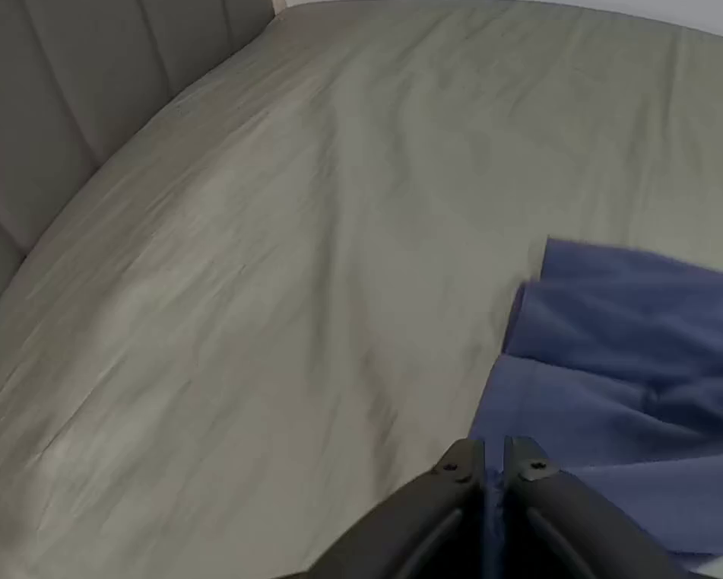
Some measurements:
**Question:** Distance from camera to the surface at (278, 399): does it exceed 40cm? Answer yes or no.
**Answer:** No

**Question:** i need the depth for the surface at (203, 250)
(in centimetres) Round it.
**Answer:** The surface at (203, 250) is at a depth of 34cm.

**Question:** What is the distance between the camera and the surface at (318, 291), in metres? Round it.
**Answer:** The surface at (318, 291) sits 0.29m from the camera.

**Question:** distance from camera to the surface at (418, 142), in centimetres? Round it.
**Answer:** Seen from the camera, the surface at (418, 142) lies at a depth of 36cm.

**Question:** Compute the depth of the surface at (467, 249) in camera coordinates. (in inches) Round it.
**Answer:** From the lens, the surface at (467, 249) is about 11in away.

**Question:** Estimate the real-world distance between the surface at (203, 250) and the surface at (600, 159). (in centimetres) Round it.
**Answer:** Straight-line distance, the surface at (203, 250) to the surface at (600, 159): 34cm.

